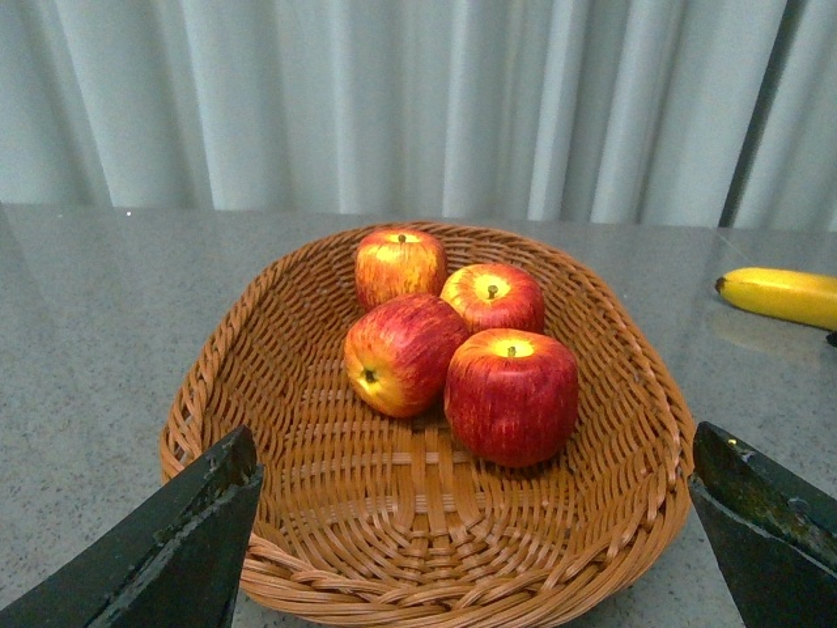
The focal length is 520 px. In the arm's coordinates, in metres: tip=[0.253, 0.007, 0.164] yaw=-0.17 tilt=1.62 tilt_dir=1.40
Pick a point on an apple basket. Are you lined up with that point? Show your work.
Apple basket: pixel (275, 576)
Where the gripper would land if it went straight down: below the picture
Offset right in the picture ≈ -0.053 m
Offset up in the picture ≈ 0.029 m
Picture right, in the arm's axes = (cos(yaw), sin(yaw)) = (cos(-0.17), sin(-0.17)) = (0.986, -0.169)
Picture up, in the arm's axes = (-sin(yaw), cos(yaw)) = (0.169, 0.986)
Move = offset right × picture right + offset up × picture up = -0.053 × (0.986, -0.169) + 0.029 × (0.169, 0.986) = (-0.047, 0.038) m
Target = tip + move = (0.253, 0.007) + (-0.047, 0.038) = (0.206, 0.045) m
Distance to move = √((-0.047)² + 0.038²) = 0.060 m
Lined up (within 0.02 m)? 0.060 ≥ 0.02, so no
